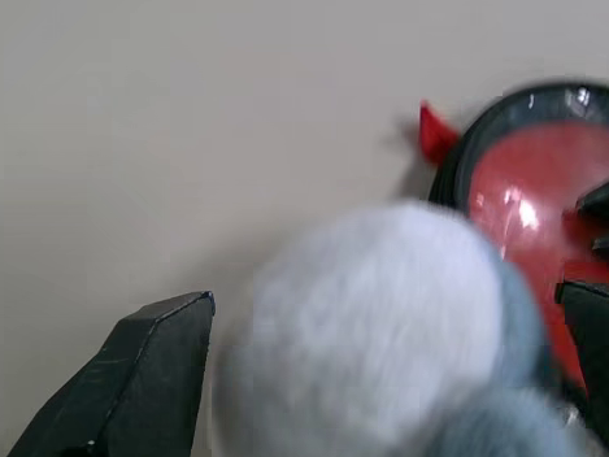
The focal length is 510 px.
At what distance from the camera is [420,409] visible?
0.08 meters

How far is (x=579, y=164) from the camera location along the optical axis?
0.21 metres

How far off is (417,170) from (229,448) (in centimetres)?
14.4

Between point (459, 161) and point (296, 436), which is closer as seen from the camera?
point (296, 436)

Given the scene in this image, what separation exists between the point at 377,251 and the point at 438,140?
0.13m

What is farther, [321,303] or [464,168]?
[464,168]

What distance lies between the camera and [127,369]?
0.225ft

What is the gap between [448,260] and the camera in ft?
0.32

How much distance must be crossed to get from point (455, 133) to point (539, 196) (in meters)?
0.04

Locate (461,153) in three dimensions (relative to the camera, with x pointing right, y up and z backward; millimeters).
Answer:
(59, 28, -190)

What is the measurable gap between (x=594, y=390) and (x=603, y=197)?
0.423ft

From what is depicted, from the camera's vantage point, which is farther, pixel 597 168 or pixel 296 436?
pixel 597 168

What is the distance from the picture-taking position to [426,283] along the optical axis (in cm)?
9.4

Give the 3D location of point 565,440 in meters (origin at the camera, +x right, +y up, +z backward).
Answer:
(0.034, -0.028, -0.063)

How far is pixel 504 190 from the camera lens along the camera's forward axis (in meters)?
0.19

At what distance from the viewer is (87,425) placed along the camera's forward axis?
0.200 ft

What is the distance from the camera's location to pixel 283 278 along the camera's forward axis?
9.1cm

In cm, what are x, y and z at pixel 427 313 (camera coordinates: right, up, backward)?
(2.2, -1.5, -9.0)

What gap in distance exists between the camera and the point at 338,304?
3.33 inches
